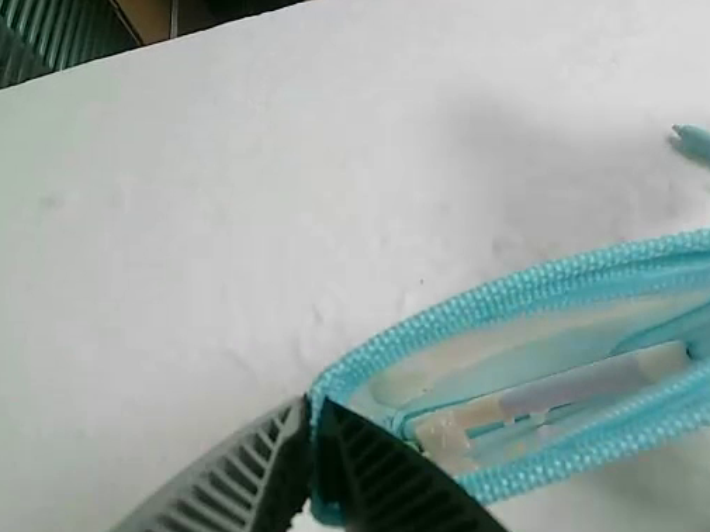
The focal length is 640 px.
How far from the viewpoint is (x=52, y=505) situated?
0.30 m

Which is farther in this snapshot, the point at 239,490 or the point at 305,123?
the point at 305,123

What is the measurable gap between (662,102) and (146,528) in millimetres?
316

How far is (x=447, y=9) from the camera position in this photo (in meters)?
0.36

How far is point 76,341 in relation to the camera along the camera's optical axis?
32.8cm

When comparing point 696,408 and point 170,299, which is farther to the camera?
point 170,299

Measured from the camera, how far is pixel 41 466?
309 mm

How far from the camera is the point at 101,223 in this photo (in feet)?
1.14

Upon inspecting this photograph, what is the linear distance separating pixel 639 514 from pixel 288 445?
0.21m

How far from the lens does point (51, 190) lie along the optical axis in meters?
0.36

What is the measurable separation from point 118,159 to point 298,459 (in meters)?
0.29

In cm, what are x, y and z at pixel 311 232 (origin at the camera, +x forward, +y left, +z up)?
(32.8, 2.2, 1.7)

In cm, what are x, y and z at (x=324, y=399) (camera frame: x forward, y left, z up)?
(13.6, 0.7, -2.8)

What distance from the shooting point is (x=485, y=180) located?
0.32 meters

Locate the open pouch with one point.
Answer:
(516, 344)

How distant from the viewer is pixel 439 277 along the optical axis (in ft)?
1.01
